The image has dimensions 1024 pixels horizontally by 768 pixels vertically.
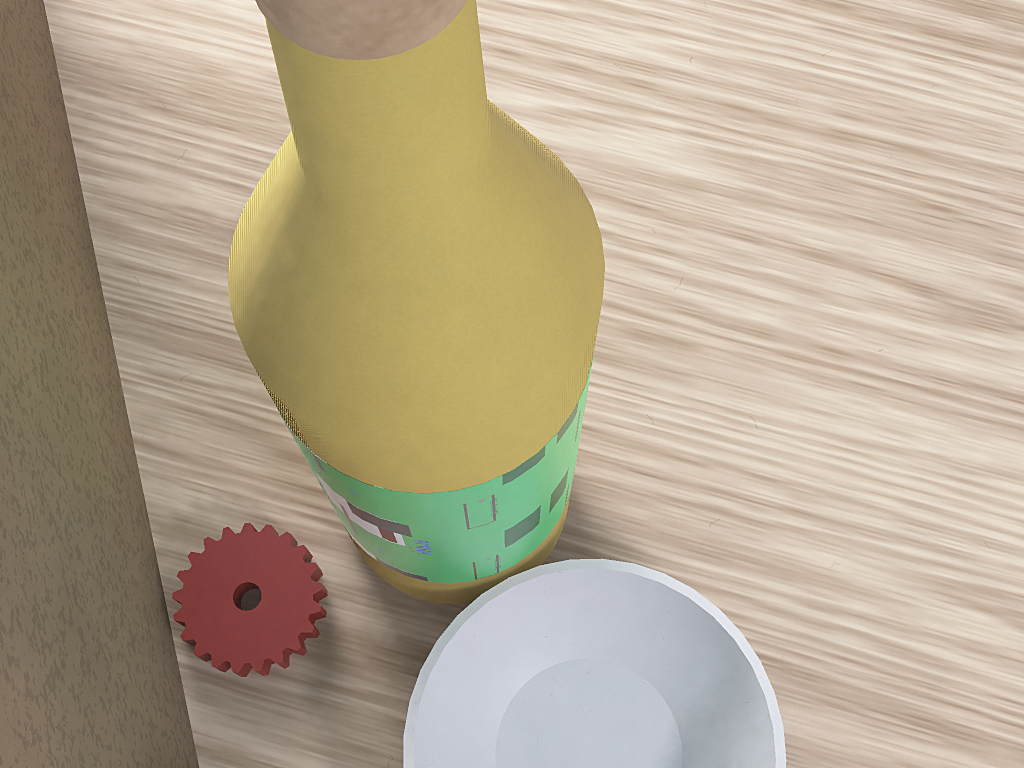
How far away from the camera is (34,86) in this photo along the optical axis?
0.44 meters

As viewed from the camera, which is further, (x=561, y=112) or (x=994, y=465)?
(x=561, y=112)

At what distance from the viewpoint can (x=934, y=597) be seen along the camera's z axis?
428 millimetres

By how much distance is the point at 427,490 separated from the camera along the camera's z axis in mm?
283

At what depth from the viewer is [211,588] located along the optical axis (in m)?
0.42

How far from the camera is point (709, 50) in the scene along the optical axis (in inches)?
19.46

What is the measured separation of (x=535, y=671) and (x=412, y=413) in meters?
0.19

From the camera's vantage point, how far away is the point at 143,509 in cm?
43.2

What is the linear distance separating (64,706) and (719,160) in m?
0.30

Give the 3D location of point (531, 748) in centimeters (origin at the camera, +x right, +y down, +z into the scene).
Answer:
(0.6, 11.4, 40.9)

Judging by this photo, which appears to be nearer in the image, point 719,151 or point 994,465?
point 994,465

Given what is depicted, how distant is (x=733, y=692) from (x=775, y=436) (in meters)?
0.09

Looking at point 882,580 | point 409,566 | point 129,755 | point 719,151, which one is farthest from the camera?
point 719,151

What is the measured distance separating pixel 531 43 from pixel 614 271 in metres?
0.10

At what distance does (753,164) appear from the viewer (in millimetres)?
479

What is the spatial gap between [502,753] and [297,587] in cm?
8.3

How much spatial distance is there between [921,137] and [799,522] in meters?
0.15

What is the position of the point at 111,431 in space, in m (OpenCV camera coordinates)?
(-0.128, 0.015, 0.417)

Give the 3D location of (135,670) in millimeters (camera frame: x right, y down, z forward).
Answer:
(-105, 80, 365)

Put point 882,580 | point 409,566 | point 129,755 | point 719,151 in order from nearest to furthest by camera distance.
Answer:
point 129,755
point 409,566
point 882,580
point 719,151

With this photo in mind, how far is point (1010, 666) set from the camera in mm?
420

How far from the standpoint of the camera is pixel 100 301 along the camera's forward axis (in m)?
0.46

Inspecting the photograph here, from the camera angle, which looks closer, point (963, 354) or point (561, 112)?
point (963, 354)
